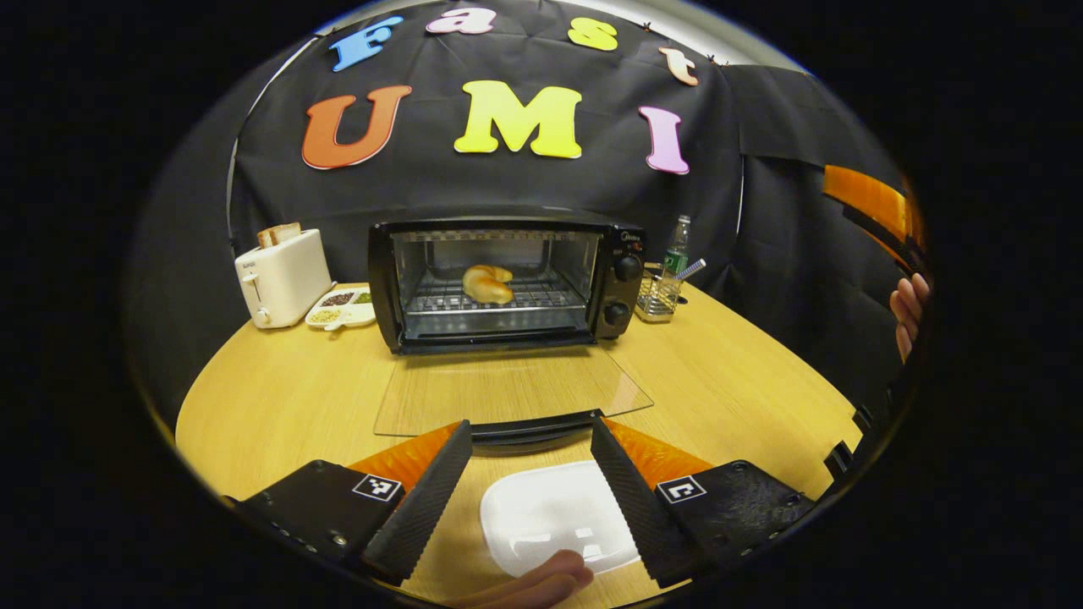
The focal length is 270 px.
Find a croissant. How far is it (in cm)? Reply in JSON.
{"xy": [483, 277], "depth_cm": 32.9}
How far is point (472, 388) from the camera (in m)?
0.284
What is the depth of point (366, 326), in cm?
37.8
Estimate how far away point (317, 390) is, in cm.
23.4
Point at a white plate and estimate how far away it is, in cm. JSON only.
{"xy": [551, 510], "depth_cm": 14.9}
